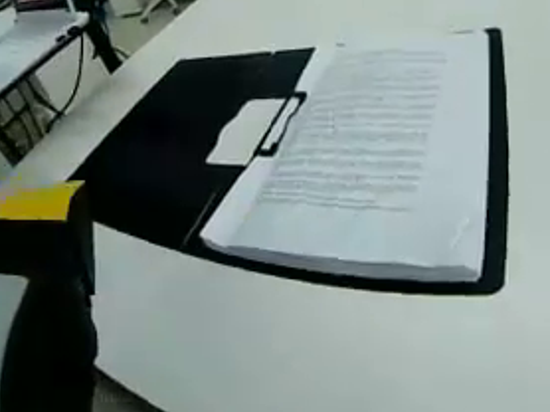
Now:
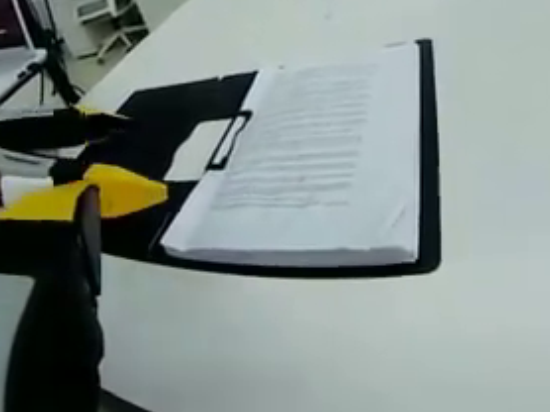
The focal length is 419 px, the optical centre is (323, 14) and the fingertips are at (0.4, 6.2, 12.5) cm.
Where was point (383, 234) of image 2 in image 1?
[448, 249]
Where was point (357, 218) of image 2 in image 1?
[419, 228]
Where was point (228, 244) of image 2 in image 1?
[274, 243]
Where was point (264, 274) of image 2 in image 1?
[312, 280]
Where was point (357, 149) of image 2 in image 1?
[421, 148]
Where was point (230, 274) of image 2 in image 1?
[275, 276]
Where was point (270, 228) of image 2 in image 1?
[322, 230]
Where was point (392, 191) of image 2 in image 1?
[459, 200]
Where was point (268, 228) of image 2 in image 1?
[320, 230]
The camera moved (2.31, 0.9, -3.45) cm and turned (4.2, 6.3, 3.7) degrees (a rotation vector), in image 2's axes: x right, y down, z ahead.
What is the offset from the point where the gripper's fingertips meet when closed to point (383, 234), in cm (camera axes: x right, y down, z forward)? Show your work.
In image 1: (448, 249)
Lens distortion: too large to triangulate
Estimated depth ≈ 26.3 cm
Right of the camera ≈ 4.2 cm
Down from the camera ≈ 15.4 cm
Offset = (right, down, depth) − fingertips = (4.2, 15.4, 26.3) − (0.4, 6.2, 12.5) = (3.8, 9.2, 13.8) cm
Between the fingers? no
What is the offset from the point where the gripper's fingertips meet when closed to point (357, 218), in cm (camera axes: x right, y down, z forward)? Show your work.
In image 1: (419, 228)
Lens distortion: too large to triangulate
Estimated depth ≈ 28.4 cm
Right of the camera ≈ 2.5 cm
Down from the camera ≈ 15.1 cm
Offset = (right, down, depth) − fingertips = (2.5, 15.1, 28.4) − (0.4, 6.2, 12.5) = (2.1, 8.9, 15.9) cm
Between the fingers? no
